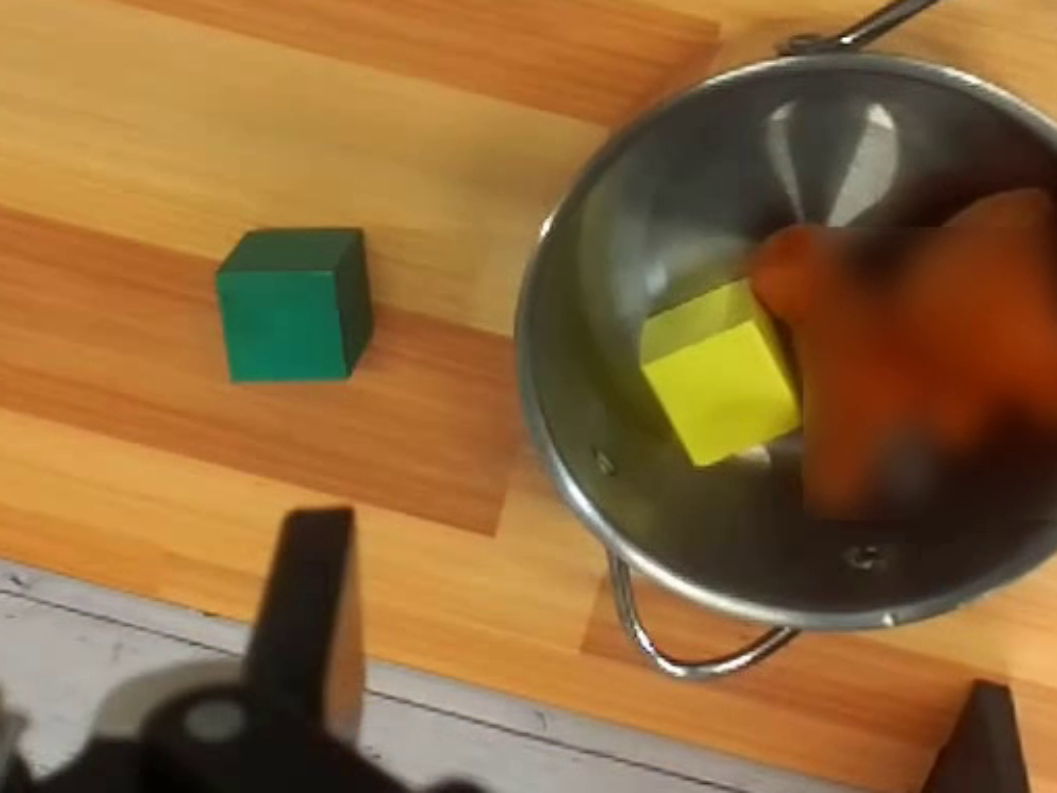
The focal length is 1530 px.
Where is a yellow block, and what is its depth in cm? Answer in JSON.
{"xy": [720, 384], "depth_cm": 34.2}
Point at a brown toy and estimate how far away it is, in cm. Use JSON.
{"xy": [976, 342], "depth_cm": 32.3}
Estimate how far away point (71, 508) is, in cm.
42.1
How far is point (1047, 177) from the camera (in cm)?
30.7
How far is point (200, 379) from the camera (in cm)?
39.9
